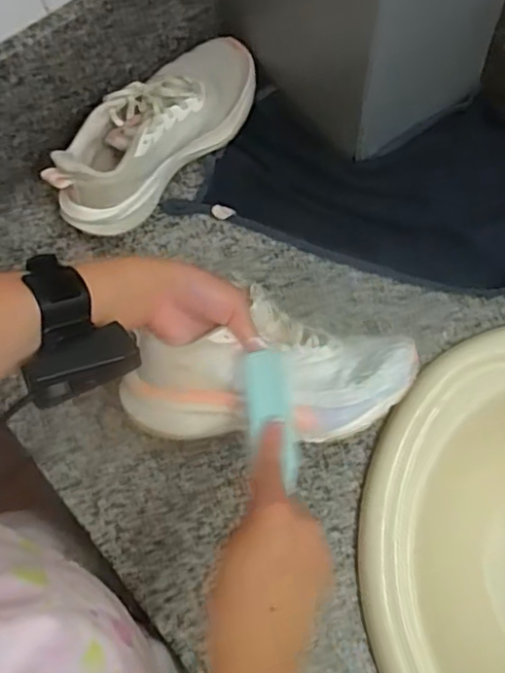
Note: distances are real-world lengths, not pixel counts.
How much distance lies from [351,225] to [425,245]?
7.7 cm

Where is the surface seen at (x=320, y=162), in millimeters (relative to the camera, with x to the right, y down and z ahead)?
(71, -180, 626)

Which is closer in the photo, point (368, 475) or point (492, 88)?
point (368, 475)

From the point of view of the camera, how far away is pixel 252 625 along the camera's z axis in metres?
0.36

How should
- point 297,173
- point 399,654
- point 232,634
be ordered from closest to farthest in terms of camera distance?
point 232,634 < point 399,654 < point 297,173

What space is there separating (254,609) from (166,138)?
0.42m

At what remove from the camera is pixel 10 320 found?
409 mm

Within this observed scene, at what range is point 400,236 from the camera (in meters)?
0.61

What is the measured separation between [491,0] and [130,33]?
345 millimetres

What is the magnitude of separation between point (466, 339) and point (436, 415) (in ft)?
0.27

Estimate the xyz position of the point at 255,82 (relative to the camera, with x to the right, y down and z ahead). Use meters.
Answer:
(0.005, -0.267, 0.639)

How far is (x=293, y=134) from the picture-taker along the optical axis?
635 millimetres

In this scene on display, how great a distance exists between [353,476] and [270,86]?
1.322ft

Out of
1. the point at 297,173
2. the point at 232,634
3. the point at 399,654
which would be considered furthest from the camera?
the point at 297,173

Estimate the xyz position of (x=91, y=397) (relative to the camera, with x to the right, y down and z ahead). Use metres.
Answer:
(-0.145, 0.054, 0.596)

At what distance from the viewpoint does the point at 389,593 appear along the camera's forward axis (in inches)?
20.87

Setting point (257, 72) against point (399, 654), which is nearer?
point (399, 654)

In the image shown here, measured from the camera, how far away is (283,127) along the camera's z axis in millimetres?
638

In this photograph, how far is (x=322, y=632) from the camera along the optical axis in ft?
1.72

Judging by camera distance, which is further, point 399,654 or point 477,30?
point 477,30

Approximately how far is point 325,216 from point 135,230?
0.633 feet

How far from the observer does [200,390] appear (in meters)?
0.51

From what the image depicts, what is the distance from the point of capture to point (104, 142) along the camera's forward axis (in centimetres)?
60.9
